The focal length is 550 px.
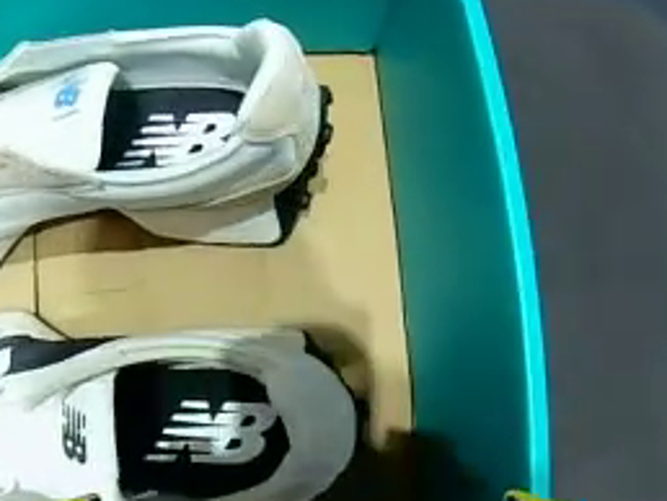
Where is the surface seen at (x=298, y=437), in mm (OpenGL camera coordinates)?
(-11, -61, -170)

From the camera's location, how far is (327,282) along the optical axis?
303mm

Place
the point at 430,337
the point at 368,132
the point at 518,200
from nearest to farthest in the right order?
1. the point at 518,200
2. the point at 430,337
3. the point at 368,132

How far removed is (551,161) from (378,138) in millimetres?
124

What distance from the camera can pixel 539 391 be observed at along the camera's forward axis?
6.71 inches

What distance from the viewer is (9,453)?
17.8 cm

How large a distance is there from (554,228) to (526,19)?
0.163 meters

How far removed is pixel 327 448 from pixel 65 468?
9.8 cm

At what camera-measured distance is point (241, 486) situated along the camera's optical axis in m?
0.226

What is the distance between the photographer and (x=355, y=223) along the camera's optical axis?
31.2 cm

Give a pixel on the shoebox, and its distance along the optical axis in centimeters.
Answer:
(495, 228), 19.2 centimeters

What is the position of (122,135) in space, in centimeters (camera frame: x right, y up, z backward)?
(-10.5, 6.0, -25.9)

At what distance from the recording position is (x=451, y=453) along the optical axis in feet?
0.786

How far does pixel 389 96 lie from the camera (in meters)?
0.311

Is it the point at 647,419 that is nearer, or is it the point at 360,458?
the point at 360,458

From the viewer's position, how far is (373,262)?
309 millimetres

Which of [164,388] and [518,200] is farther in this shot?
[164,388]

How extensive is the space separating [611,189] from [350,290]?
0.206 metres
